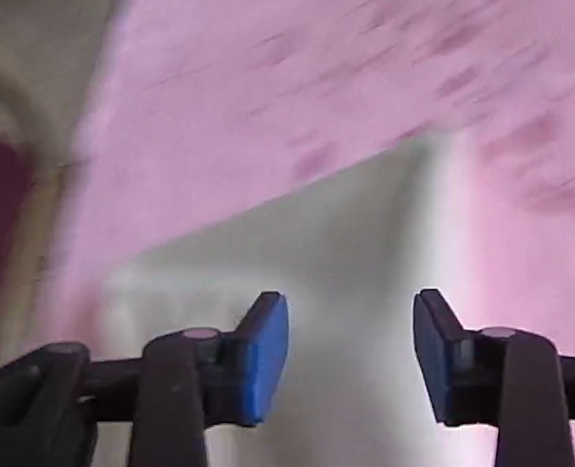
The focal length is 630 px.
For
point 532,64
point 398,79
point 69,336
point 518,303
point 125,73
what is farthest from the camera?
point 125,73

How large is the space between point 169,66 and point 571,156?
1.023 ft

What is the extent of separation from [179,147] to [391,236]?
0.182 meters

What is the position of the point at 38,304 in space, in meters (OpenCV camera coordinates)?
(-0.183, 0.055, 0.439)

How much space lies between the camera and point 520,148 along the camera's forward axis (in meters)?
0.253

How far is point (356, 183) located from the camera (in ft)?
0.973

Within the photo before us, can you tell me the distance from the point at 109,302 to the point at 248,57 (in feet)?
0.595

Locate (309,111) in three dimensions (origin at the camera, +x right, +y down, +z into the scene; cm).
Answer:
(1.2, -6.7, 34.2)

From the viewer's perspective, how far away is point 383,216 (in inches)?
11.06

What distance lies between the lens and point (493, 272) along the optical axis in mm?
240

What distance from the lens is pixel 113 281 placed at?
32.9 centimetres

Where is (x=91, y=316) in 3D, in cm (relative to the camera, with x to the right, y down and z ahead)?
(-12.6, 5.5, 39.1)

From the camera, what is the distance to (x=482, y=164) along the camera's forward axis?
0.262 meters

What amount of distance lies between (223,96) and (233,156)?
0.176ft

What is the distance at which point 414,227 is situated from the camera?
0.880 ft

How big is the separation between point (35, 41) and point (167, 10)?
1505mm

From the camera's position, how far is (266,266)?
30.6 cm

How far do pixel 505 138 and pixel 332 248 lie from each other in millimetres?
92

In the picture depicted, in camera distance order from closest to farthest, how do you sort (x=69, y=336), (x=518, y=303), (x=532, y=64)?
(x=518, y=303) < (x=532, y=64) < (x=69, y=336)

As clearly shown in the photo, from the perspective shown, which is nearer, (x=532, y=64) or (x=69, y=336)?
(x=532, y=64)

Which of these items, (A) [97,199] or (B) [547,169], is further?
(A) [97,199]

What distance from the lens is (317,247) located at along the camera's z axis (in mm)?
295

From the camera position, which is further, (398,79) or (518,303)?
(398,79)
